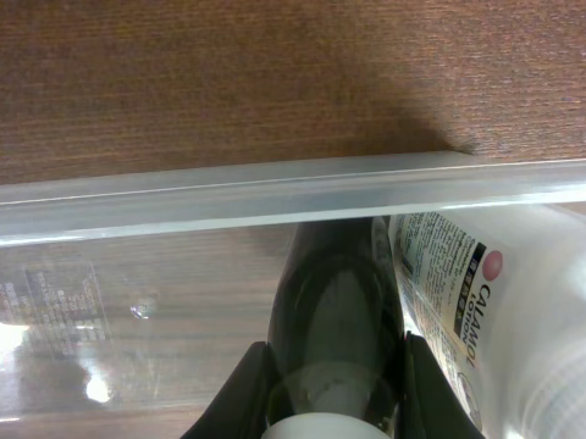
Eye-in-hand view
Q: Compared with the surface at <526, 78>, is the surface at <513, 256> farther from the camera? Answer yes or no.
A: No.
Q: The surface at <39, 176> vs the surface at <567, 401>: is the first one nearer the camera? Answer yes or no.
A: No.
Q: Where along the depth axis is the surface at <475, 127>, counting from the camera?
A: 155 mm.
Q: Distance from camera: which is greater, the surface at <324, 253> or the surface at <563, 120>?
A: The surface at <563, 120>.
Q: If I drew a straight line from the surface at <567, 401> to the surface at <39, 176>, how long would it be?
A: 186 mm.
Q: Please compute the straight-line distance between the surface at <563, 120> and the surface at <513, 256>.
A: 111 mm.
